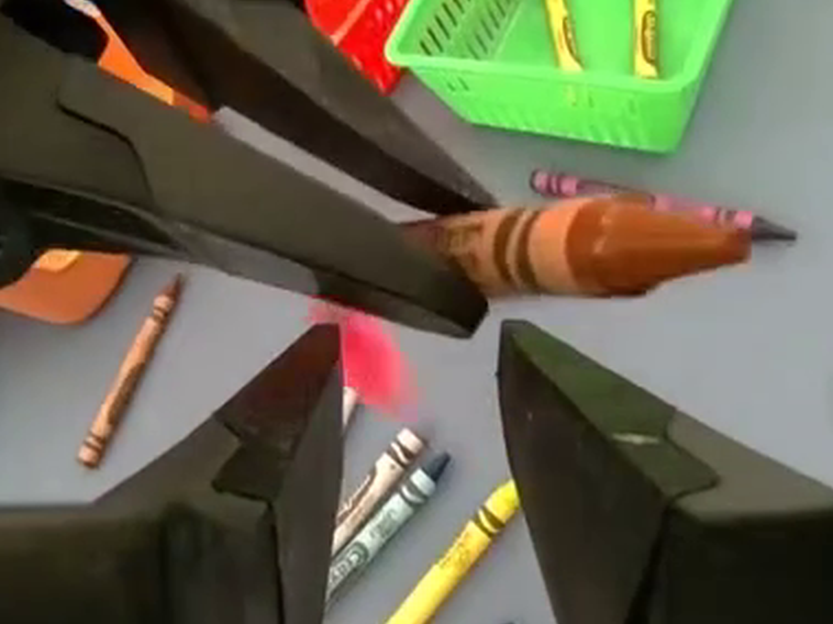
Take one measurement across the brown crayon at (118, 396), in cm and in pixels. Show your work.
True size ≈ 9.0 cm
Opposite edges: (85, 464), (177, 276)
Size in the image = √((177 − 85)² + (464 − 276)²) = 209 px
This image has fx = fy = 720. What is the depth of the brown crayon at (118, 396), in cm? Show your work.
Distance = focal length × true size / size in the image = 720 × 9.0 / 209 = 31.0 cm
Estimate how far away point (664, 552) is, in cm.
6.2
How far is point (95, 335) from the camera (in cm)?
34.9
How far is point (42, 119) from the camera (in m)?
0.077
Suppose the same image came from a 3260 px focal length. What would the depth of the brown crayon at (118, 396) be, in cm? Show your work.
Distance = focal length × true size / size in the image = 3260 × 9.0 / 209 = 140.4 cm
